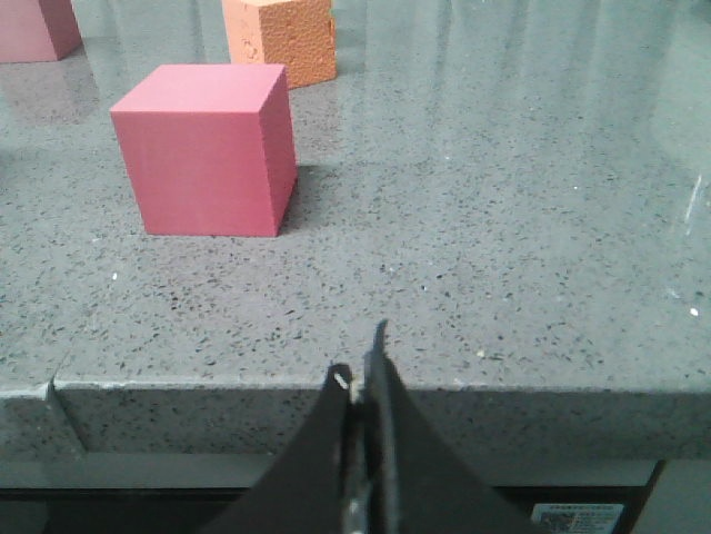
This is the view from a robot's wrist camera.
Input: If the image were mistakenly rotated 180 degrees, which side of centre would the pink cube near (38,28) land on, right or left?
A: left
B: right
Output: B: right
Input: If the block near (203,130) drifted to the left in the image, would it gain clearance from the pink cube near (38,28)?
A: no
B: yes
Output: A: no
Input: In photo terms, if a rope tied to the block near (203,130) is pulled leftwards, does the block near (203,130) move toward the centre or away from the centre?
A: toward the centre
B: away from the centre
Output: B: away from the centre
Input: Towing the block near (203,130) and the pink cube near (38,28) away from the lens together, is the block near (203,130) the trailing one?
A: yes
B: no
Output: A: yes
